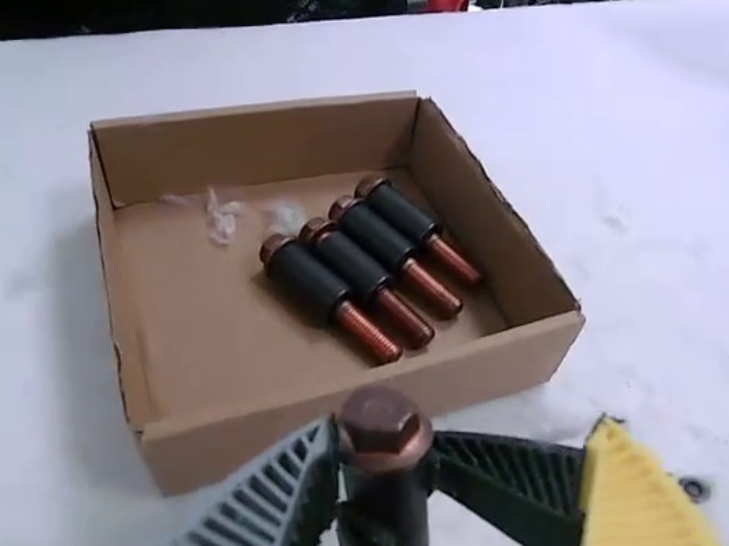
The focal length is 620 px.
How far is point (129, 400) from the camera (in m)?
0.196
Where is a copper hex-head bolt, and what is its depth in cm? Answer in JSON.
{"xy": [381, 195], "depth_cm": 29.2}
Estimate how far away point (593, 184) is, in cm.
35.2
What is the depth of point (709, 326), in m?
0.286
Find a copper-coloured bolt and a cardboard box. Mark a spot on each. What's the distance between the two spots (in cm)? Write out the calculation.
Copper-coloured bolt: pixel (289, 264), depth ~ 26.4 cm
Cardboard box: pixel (223, 370), depth ~ 24.3 cm
Gap in the image plane ~ 4.9 cm
Depth gap = 26.4 - 24.3 = 2.1 cm
Total distance = sqrt(gap in the image plane**2 + depth gap**2) = sqrt(4.9**2 + 2.1**2) = 5.3 cm
